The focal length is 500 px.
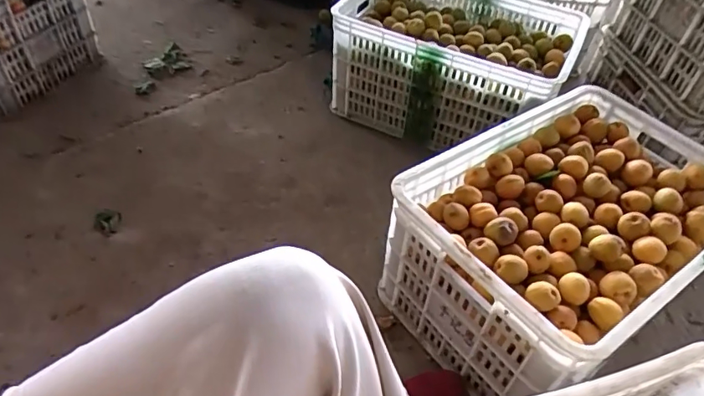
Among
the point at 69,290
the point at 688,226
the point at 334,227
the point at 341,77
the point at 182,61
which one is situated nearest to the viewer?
the point at 688,226

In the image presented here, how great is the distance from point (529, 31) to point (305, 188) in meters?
0.669

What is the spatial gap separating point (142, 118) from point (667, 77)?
1.160 meters

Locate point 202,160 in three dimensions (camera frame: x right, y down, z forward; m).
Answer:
(-0.335, -0.085, 1.116)

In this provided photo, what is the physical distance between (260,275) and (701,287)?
0.991 meters

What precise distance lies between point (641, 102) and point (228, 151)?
35.10 inches

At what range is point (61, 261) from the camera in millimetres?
903

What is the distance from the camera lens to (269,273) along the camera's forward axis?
0.348 meters

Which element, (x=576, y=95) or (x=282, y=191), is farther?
(x=282, y=191)

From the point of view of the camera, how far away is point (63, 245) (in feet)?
3.028

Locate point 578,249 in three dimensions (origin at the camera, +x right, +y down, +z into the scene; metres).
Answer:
(0.328, 0.074, 0.721)

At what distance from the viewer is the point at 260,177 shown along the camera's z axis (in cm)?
110.2

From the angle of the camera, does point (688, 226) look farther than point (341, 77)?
No

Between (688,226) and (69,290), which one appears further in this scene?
(69,290)

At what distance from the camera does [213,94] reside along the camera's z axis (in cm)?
129.2

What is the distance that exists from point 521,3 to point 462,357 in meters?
0.943

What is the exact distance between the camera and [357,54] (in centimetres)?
111.0

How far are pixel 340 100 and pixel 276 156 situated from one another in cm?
22.1

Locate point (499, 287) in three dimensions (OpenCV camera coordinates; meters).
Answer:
(0.183, 0.111, 0.620)

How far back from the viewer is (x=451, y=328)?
0.765 meters

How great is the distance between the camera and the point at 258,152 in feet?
3.773

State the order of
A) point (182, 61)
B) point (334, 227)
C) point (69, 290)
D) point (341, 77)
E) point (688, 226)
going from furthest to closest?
point (182, 61), point (341, 77), point (334, 227), point (69, 290), point (688, 226)

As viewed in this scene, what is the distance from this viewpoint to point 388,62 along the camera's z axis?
1.095m
